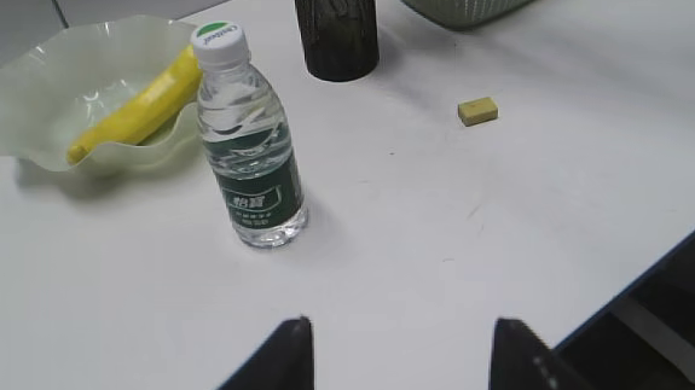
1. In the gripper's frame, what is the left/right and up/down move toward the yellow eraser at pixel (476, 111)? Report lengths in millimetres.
Right: 76 millimetres / down: 45 millimetres.
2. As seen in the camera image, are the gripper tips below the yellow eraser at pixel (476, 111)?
Yes.
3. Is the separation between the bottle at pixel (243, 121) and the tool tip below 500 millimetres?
Yes.
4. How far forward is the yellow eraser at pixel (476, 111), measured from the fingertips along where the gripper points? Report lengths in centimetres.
42.8 centimetres.
